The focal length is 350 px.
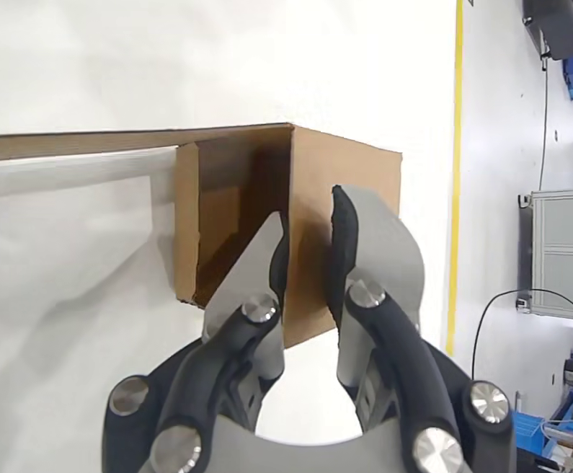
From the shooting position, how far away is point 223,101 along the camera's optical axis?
0.20 m

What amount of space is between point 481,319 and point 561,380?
2.99m

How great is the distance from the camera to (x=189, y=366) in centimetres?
7.5

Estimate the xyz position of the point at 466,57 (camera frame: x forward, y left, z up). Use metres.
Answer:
(2.148, -1.216, 1.226)

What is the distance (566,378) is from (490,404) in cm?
573.1

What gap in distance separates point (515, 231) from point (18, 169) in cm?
356.5

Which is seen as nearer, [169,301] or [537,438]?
[169,301]

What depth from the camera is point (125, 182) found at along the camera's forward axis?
0.575 ft

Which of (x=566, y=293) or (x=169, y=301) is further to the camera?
(x=566, y=293)

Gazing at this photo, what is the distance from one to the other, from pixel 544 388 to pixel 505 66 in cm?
353.5

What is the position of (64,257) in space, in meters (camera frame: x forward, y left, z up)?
(0.162, 0.100, -0.009)

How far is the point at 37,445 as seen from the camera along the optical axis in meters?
0.16

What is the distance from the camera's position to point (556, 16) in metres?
3.02

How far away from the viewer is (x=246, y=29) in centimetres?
21.2

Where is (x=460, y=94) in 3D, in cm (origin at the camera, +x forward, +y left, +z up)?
(208.5, -112.5, 92.6)

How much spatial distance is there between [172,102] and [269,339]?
152 millimetres

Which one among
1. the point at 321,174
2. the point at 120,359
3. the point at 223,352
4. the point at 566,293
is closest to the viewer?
the point at 223,352

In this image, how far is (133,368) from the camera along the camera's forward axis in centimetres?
18.1

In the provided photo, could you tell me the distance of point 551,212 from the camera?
2689mm

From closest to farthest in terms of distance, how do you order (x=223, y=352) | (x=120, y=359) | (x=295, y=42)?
(x=223, y=352) → (x=120, y=359) → (x=295, y=42)

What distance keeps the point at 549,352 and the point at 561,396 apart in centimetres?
82.5

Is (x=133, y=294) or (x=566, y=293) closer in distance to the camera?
(x=133, y=294)

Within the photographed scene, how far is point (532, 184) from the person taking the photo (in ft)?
10.89
